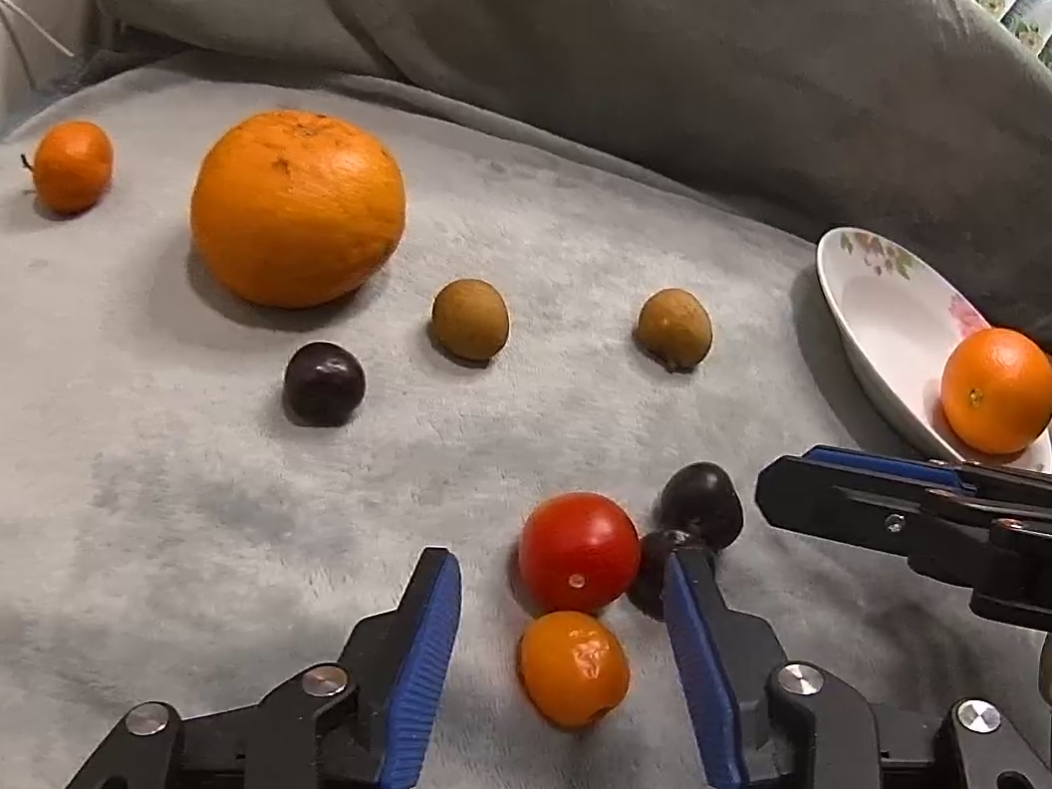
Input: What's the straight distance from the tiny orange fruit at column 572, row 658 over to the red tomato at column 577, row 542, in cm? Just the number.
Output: 2.8
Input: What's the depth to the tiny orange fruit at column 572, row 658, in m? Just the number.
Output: 0.128
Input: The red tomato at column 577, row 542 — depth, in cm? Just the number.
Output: 14.2
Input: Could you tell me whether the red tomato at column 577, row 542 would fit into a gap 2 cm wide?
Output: No
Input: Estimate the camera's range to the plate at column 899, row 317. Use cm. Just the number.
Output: 31.7
